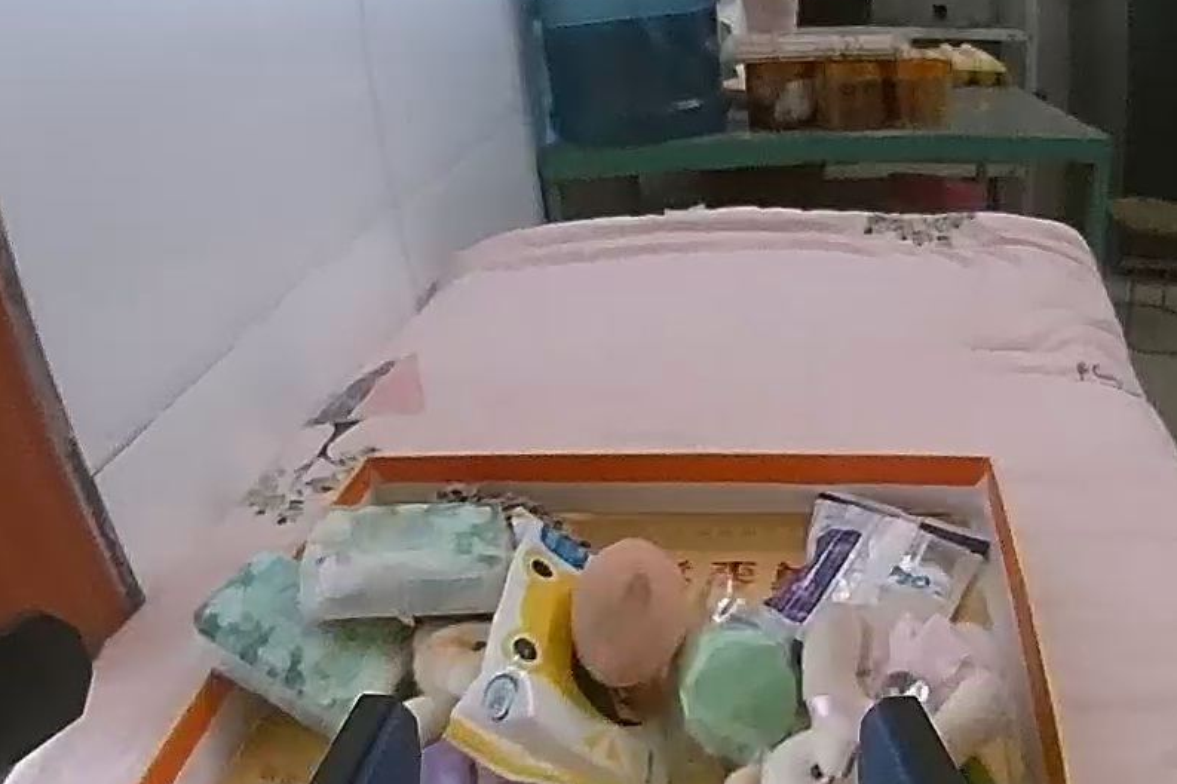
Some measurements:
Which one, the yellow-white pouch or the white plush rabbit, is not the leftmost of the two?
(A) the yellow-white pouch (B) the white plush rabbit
B
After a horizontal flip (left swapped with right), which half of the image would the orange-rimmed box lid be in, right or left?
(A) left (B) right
A
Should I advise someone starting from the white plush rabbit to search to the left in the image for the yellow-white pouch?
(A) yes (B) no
A
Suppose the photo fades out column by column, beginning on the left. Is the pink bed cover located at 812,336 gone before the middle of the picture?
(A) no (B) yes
A
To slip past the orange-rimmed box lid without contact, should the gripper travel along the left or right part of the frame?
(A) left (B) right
A
